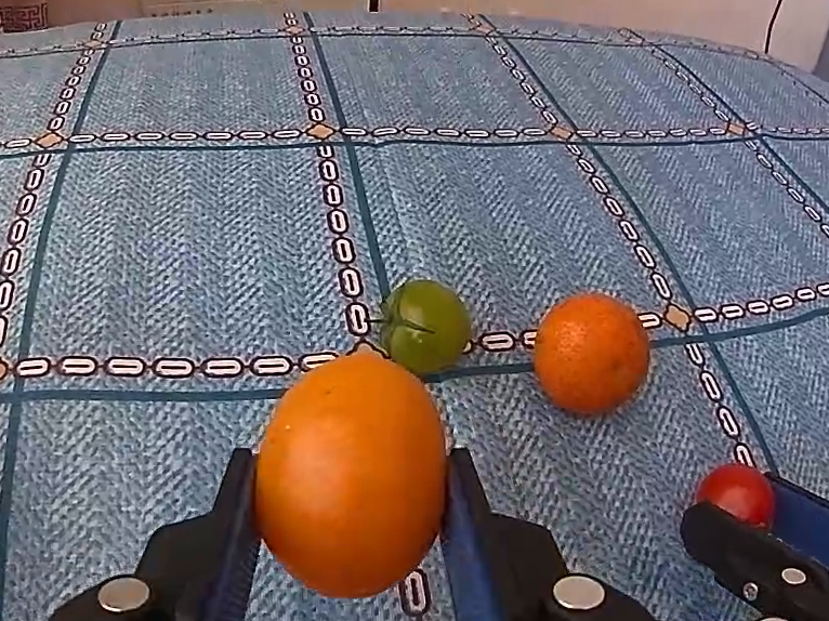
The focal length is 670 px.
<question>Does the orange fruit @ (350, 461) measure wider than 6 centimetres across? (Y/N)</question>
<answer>N</answer>
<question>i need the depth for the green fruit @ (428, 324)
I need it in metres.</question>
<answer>0.206 metres</answer>
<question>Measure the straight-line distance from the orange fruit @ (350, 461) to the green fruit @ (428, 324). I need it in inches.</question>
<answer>4.2 inches</answer>
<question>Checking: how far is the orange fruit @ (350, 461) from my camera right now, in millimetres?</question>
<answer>105 millimetres</answer>
